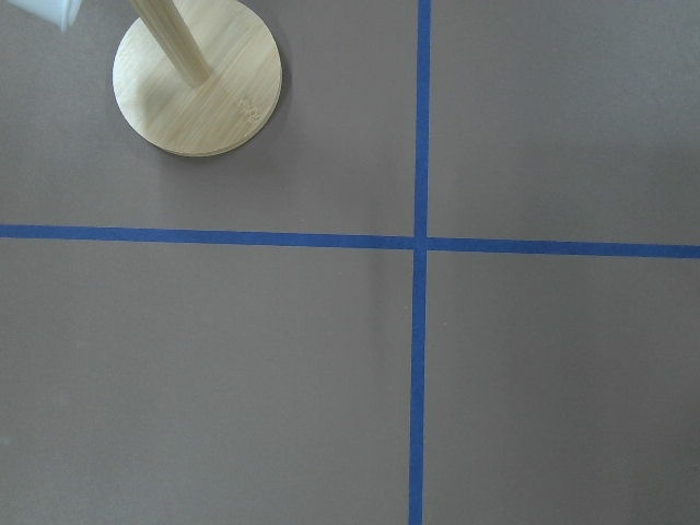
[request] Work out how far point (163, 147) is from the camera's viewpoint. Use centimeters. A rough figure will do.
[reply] Somewhere near 38 centimeters.
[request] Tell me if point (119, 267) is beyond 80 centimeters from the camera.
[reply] no
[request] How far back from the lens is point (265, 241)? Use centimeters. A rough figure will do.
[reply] About 39 centimeters from the camera.
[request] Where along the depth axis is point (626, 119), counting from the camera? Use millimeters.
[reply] 395 millimeters.
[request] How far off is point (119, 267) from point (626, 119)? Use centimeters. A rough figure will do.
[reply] Close to 41 centimeters.
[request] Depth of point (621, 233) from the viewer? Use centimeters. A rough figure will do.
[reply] Looks like 39 centimeters.
